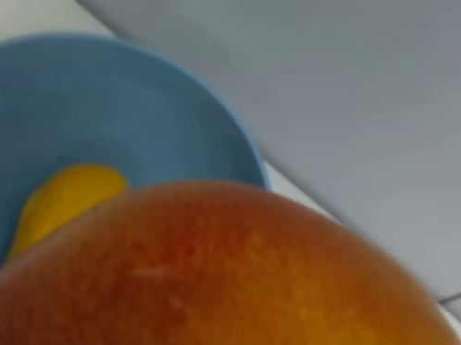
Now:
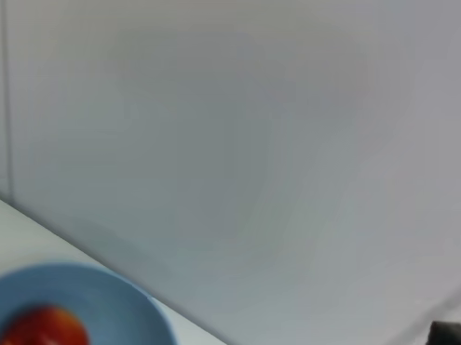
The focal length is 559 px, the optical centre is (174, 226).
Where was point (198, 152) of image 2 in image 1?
out of view
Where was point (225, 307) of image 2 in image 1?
[322, 139]
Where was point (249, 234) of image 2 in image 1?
out of view
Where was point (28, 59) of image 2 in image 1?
out of view
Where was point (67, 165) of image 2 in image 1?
out of view
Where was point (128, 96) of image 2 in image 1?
out of view
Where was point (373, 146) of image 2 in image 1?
out of view
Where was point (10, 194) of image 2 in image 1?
out of view
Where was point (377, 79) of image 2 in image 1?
out of view
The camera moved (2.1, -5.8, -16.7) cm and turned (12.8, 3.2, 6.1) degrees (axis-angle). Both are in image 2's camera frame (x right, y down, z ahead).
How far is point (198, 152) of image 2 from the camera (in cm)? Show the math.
Same point in image 1: out of view, so can't triangulate
Estimated depth ≈ 39.3 cm
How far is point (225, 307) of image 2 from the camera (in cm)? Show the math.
Same point in image 1: (322, 139)
Lens distortion: small
Without the rotation = (322, 139) rotated by (-12.8, -3.2, -6.1) degrees = (284, 252)
Shift in x = 284 - 225 = 59 px
Pixels from centre = 284 - 174 = 110 px
Depth = (focal length · move right - pixels from centre · move ahead) / shift = (559 · 2.1 - 110 · (-16.7)) / 59 = (1173.9 - (-1837)) / 59 = 3010.9 / 59 = 51.0 cm
